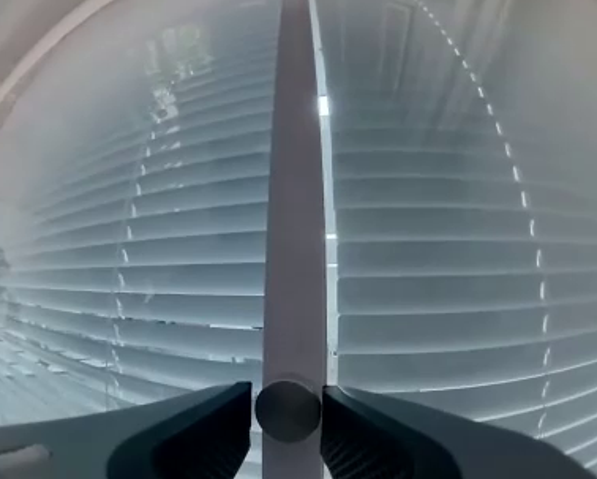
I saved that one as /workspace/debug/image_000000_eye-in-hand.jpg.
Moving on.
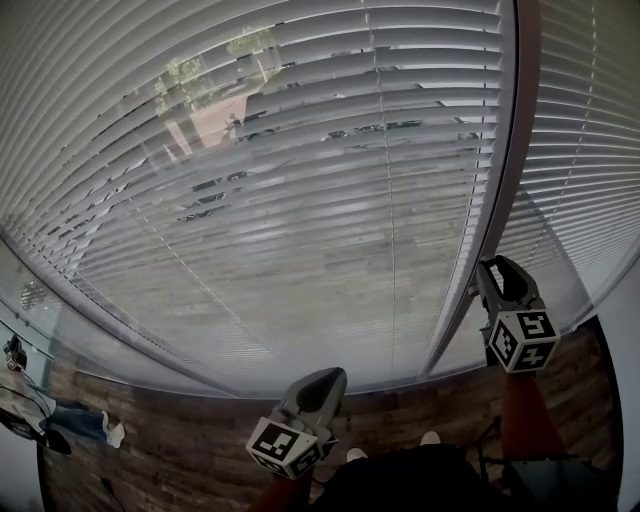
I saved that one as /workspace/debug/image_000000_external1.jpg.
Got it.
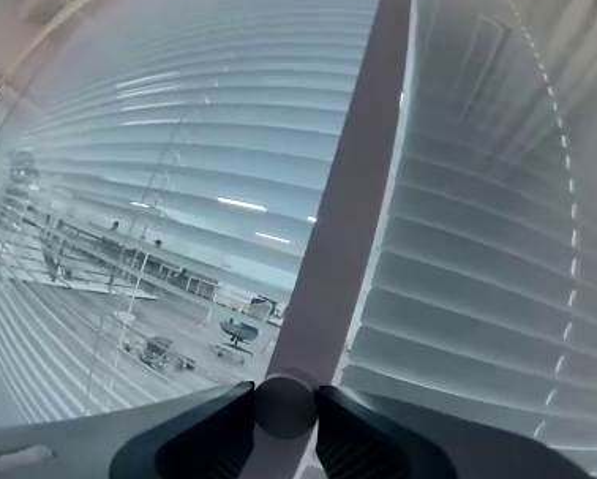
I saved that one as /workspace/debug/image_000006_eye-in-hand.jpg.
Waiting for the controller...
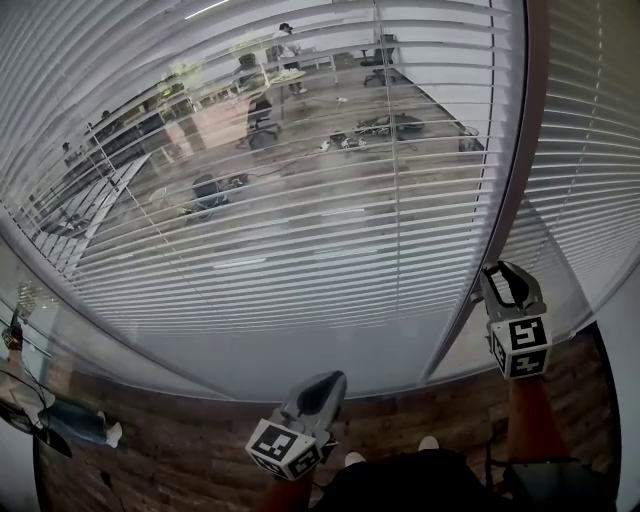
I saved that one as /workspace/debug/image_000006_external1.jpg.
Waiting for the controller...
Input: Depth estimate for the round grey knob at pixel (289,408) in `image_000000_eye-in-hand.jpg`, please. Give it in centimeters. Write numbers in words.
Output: Nine centimetres.
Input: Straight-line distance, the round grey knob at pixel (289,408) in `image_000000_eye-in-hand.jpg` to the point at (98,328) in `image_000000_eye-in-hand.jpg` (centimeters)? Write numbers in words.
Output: Twenty-one centimetres.
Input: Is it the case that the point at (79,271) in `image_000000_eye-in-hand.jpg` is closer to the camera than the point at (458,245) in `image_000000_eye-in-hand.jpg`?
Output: No.
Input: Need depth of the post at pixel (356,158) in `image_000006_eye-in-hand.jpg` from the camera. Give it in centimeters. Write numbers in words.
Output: Twelve centimetres.
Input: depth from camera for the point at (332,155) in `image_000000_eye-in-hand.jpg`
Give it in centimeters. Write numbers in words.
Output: Nineteen centimetres.
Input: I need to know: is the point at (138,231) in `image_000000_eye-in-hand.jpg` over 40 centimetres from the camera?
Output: No.
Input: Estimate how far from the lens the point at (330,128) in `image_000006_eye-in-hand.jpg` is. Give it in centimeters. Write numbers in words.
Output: Nineteen centimetres.
